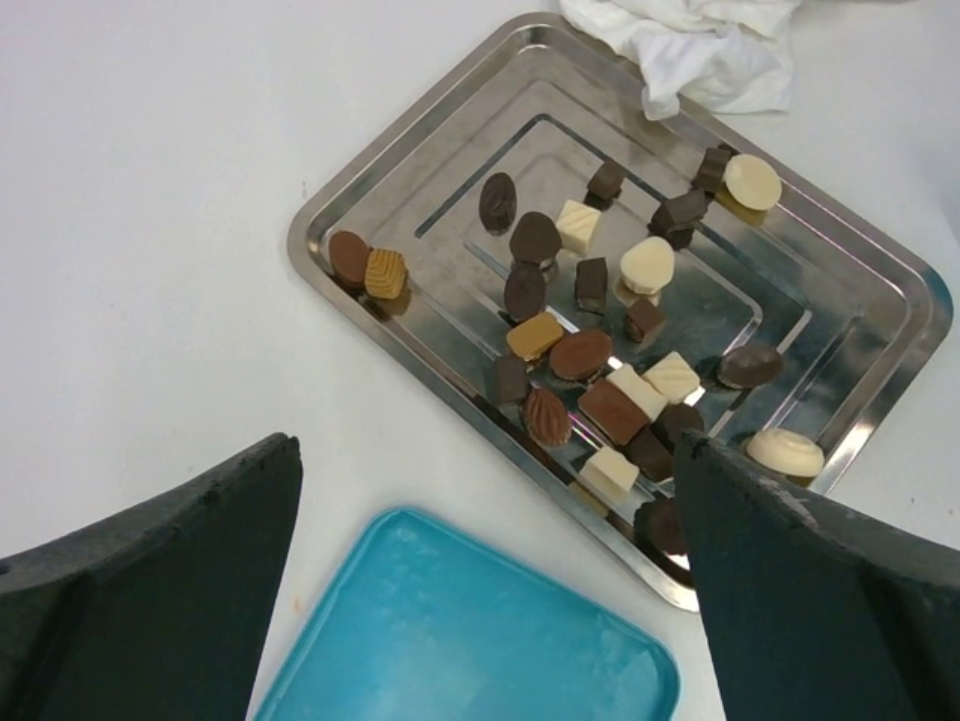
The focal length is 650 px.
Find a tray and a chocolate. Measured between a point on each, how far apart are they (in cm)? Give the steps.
Tray: pixel (804, 283), depth ≈ 39.8 cm
Chocolate: pixel (498, 197), depth ≈ 41.1 cm
Offset across the image ≈ 19.6 cm
Depth offset = 41.1 - 39.8 = 1.3 cm
Straight-line distance = √(offset across the image² + depth offset²) = √(19.6² + 1.3²) = 19.6 cm
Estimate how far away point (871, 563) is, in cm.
7.4
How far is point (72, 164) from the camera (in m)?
0.45
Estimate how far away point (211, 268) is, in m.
0.42
